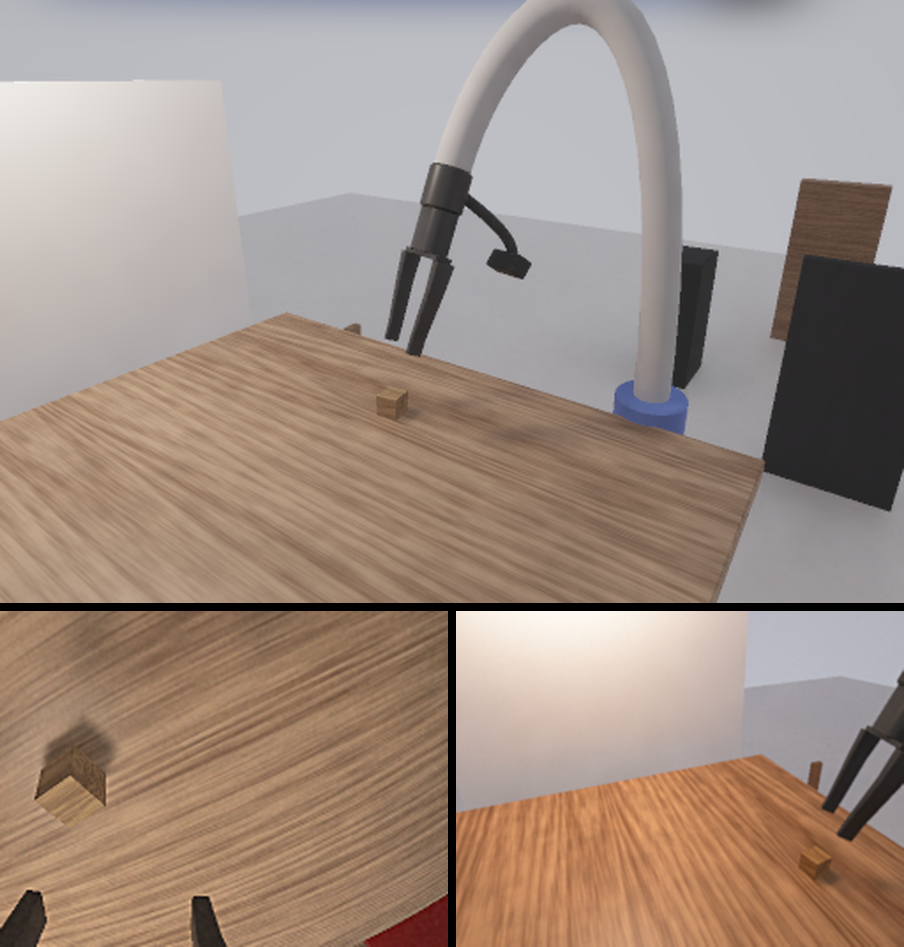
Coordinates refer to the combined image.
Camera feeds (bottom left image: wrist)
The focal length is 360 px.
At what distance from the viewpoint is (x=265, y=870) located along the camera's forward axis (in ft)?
1.058

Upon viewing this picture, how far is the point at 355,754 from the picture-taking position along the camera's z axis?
255mm

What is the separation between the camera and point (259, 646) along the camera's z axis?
18.4 centimetres

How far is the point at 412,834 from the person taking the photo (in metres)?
0.358

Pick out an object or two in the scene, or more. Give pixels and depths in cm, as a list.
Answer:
- cube (72, 787): 17.7 cm

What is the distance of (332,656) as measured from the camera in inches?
7.83

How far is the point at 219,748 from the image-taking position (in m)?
0.221
